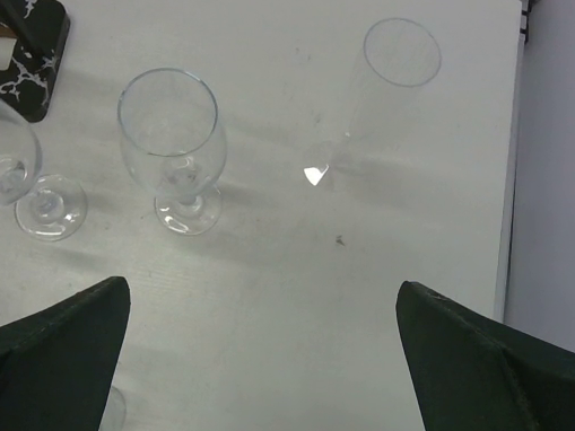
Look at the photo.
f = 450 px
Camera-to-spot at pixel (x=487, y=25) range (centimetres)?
58.2
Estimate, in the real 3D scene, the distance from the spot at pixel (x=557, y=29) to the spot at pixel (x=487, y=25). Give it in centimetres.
8.2
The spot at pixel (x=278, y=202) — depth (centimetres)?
47.7
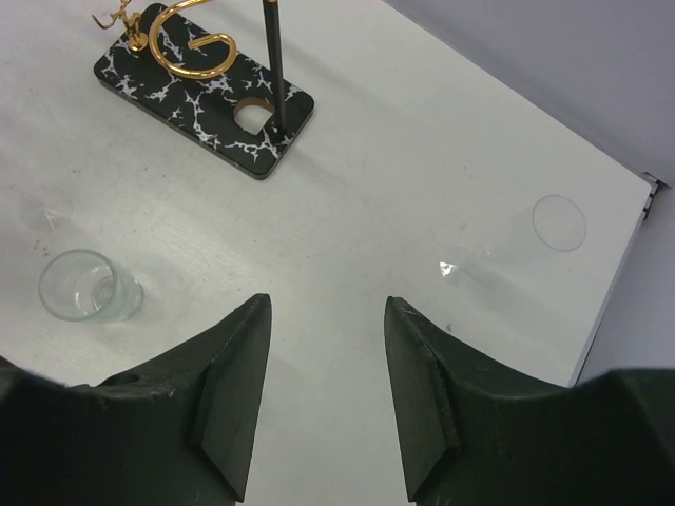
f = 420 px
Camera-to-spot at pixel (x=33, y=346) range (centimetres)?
46.3
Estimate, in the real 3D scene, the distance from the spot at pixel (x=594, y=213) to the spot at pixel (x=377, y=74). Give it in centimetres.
38.7
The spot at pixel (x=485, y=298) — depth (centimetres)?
56.2
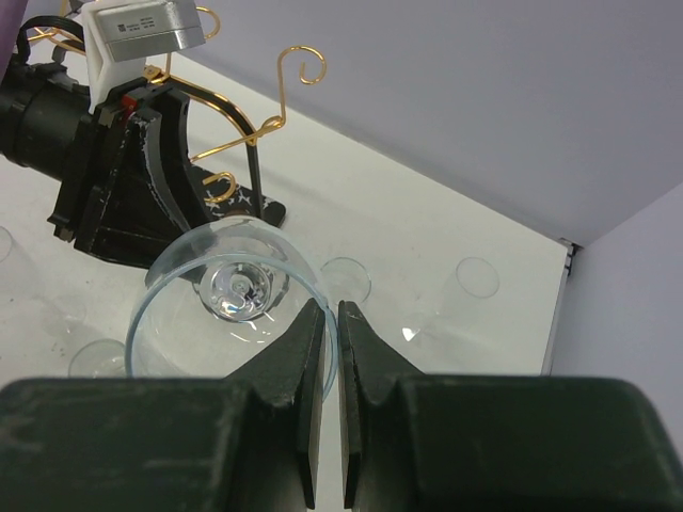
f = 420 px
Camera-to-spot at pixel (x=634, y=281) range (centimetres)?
63.4
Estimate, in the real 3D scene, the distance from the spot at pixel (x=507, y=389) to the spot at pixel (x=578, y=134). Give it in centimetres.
73.2
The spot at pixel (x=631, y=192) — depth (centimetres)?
68.2
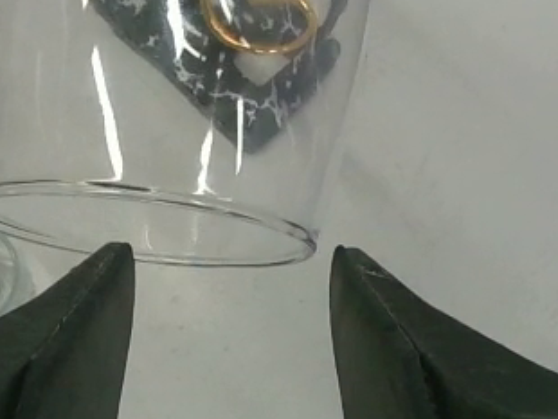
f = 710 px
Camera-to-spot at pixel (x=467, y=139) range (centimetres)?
62.0
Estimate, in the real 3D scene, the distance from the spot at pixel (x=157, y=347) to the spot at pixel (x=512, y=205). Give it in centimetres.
31.9
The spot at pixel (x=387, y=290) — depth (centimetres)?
11.4
